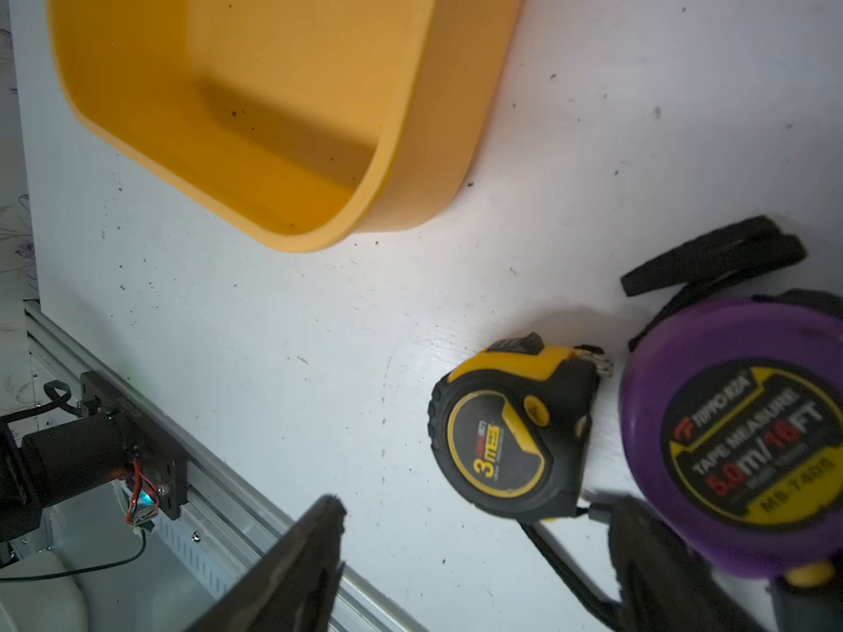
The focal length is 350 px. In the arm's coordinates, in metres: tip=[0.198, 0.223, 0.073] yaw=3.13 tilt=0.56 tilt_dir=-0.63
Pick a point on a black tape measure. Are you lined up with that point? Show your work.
Black tape measure: at (509, 406)
Where the gripper would land: (510, 462)
Error right in the picture ~ -0.001 m
Error up in the picture ~ 0.019 m
Picture right, in the arm's axes = (cos(yaw), sin(yaw)) = (cos(3.13), sin(3.13)) = (-1.000, 0.012)
Picture up, in the arm's axes = (-sin(yaw), cos(yaw)) = (-0.012, -1.000)
Move = error right * picture right + error up * picture up = -0.001 * (-1.000, 0.012) + 0.019 * (-0.012, -1.000) = (0.001, -0.019) m
Goal = tip + move = (0.198, 0.223) + (0.001, -0.019) = (0.199, 0.204) m
Distance to move = sqrt(0.001**2 + (-0.019)**2) = 0.019 m
Lined up (within 0.02 m)? 0.019 < 0.02, so yes
